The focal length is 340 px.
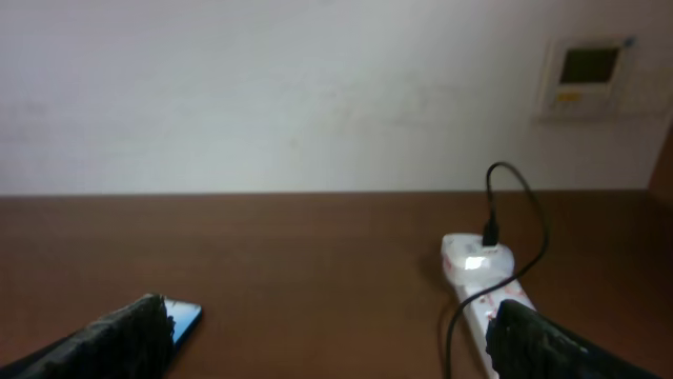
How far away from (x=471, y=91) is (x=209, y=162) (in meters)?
0.479

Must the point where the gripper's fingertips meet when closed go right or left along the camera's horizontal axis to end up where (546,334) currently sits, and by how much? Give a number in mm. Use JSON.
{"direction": "right", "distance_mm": 46}

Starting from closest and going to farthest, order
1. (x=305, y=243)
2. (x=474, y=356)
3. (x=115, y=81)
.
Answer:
(x=474, y=356)
(x=305, y=243)
(x=115, y=81)

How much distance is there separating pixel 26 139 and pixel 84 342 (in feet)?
2.554

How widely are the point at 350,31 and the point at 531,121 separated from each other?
0.344 metres

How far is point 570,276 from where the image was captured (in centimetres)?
42.1

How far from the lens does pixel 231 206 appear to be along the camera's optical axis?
0.613 meters

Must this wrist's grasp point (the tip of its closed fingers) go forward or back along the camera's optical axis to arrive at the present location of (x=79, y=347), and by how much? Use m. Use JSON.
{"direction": "back", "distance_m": 0.031}

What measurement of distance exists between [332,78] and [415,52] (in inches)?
5.46

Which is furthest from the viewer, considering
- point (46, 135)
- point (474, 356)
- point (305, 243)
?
point (46, 135)

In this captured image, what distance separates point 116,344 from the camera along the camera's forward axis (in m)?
0.073

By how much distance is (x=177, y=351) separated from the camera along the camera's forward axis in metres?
0.333

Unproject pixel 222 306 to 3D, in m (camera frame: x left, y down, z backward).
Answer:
(0.127, 0.135, -0.388)

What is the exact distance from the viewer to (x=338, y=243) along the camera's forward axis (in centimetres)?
49.6

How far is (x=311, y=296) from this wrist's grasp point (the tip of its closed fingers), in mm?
319

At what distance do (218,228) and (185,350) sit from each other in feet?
0.758

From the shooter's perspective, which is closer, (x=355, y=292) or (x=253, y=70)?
(x=355, y=292)

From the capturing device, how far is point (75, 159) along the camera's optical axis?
2.108 ft

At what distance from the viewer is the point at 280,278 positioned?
431mm

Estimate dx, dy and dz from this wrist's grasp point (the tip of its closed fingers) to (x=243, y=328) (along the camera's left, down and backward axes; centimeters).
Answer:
(9.5, 11.3, -26.4)

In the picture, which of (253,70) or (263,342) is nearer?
(263,342)

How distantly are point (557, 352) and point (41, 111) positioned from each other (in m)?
0.799

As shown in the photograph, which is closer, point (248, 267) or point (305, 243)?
point (248, 267)

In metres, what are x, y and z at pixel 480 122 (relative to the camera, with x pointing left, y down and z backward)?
(-0.253, -0.114, -0.587)

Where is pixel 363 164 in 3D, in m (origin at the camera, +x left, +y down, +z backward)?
(-0.055, -0.044, -0.628)

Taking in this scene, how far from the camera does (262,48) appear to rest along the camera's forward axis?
54.8 centimetres

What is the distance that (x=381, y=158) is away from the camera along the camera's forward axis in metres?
0.622
